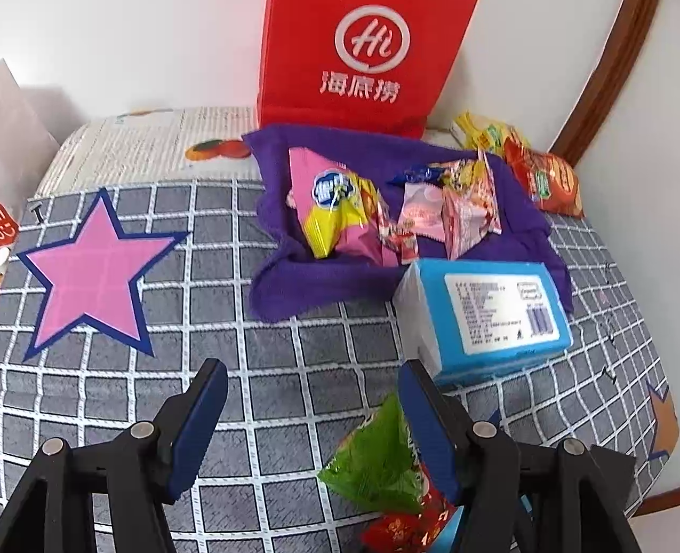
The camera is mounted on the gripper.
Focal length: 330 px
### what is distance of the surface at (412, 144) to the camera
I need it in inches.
15.5 inches, roughly.

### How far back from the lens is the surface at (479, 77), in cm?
Somewhere near 46.6 centimeters.

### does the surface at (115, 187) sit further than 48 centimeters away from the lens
no

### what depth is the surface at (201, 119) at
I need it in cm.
Roughly 39.0 centimeters from the viewpoint.

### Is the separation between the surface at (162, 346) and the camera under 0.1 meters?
no

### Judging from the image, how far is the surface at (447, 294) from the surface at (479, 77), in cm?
Somewhere around 46.8 centimeters.

